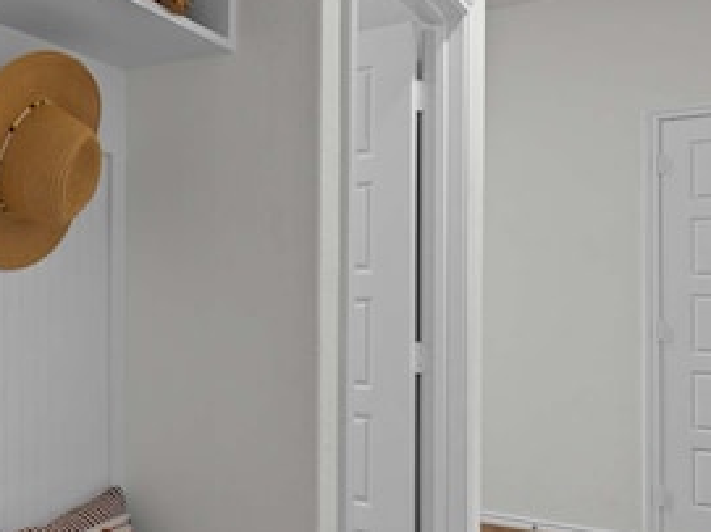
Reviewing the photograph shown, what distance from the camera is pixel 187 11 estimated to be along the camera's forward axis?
157cm

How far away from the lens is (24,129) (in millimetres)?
1241

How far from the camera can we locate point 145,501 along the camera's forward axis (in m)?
1.64

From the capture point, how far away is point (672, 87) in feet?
13.6

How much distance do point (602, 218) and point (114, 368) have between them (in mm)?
3124

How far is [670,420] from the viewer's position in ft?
13.6

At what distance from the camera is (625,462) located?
165 inches

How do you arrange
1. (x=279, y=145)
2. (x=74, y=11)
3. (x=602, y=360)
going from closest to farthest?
(x=74, y=11)
(x=279, y=145)
(x=602, y=360)

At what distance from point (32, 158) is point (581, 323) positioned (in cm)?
347

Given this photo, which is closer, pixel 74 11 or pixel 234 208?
pixel 74 11

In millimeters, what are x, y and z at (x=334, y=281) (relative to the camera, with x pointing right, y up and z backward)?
(-46, -30, -1560)

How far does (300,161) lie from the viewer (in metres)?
1.52

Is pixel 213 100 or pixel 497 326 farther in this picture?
pixel 497 326

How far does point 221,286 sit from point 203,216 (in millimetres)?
144

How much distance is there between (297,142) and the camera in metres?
1.52

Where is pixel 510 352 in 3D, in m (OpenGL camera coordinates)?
(0.74, -0.44, -4.43)

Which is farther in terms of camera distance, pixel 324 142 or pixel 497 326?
pixel 497 326

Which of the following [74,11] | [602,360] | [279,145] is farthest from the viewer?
[602,360]

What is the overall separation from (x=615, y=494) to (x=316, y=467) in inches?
121

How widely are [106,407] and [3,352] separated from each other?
32 cm

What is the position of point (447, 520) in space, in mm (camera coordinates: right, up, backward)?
(243, -721, -2434)

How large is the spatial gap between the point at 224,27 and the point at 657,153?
3051 millimetres

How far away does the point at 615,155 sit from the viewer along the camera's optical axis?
4.25 m
